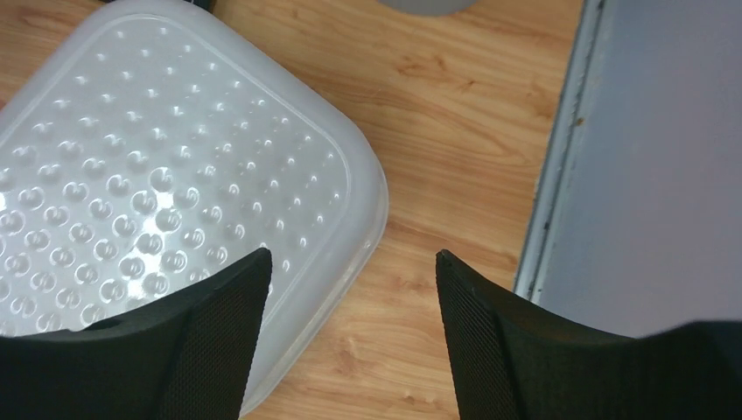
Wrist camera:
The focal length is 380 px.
Input: What's the along-axis gap between the gripper tips and the white perforated plastic basket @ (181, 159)? (in inches) Answer in JSON.
Output: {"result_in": 3.6}
Input: What is the lateral distance, with direction, from the gripper tips to the white perforated plastic basket? (in inches) Answer in JSON. Count right as positive.
Output: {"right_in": -4.3}
